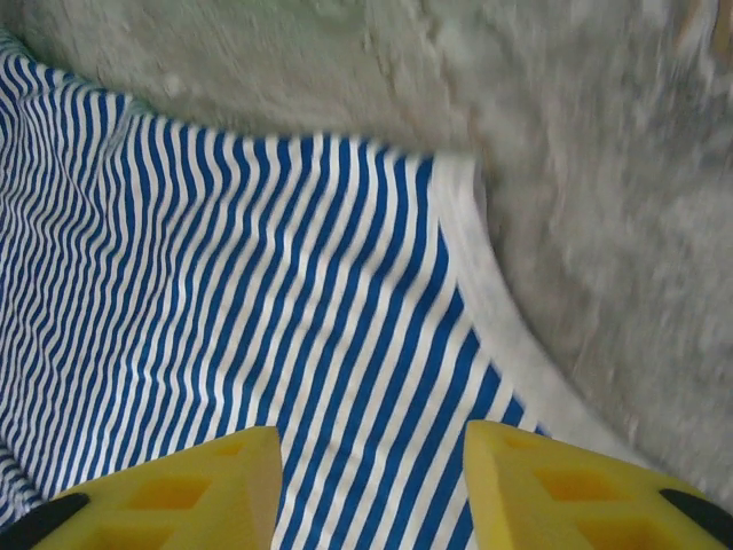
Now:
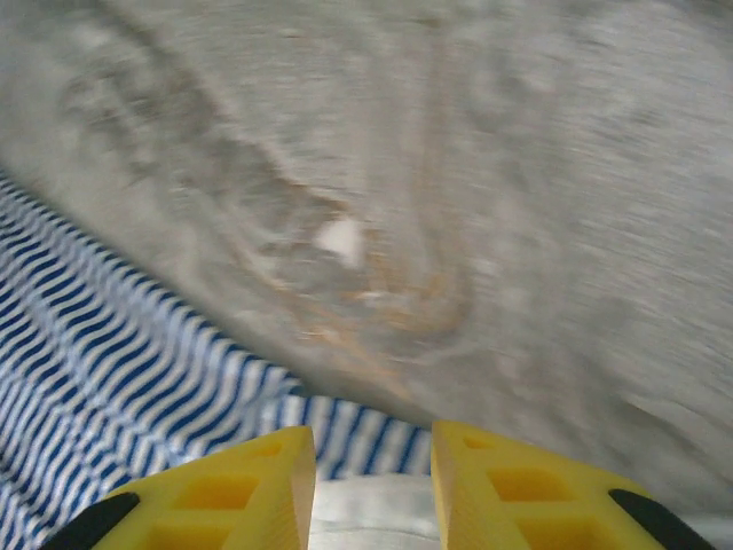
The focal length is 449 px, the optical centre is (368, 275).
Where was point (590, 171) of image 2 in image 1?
[668, 413]
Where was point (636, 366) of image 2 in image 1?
out of view
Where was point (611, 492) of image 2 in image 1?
on the gripper
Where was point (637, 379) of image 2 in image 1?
out of view
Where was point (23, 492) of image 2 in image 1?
out of view
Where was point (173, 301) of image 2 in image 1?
hidden
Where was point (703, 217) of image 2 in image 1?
out of view
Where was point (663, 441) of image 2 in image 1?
out of view
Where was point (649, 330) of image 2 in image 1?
out of view
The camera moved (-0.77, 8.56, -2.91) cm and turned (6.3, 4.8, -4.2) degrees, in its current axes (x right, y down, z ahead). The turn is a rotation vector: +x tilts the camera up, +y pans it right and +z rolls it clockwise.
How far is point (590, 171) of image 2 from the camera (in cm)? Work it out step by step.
In image 1: (668, 413)
Lens distortion: small
Corrected for the turn = (668, 413) rotated by (-6.3, -4.8, 4.2) degrees = (615, 481)
Shift in y = 481 − 171 = 310 px
Pixels from centre = 481 − 275 = 206 px
Depth = (focal length × move down − pixels from centre × move ahead) / shift = (449 × 8.56 − 206 × (-2.91)) / 310 = (3843.44 − (-599.46)) / 310 = 4442.9 / 310 = 14.3 cm
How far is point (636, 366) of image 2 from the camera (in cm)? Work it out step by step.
In image 1: out of view, so can't triangulate
Depth by eye ≈ 12.9 cm
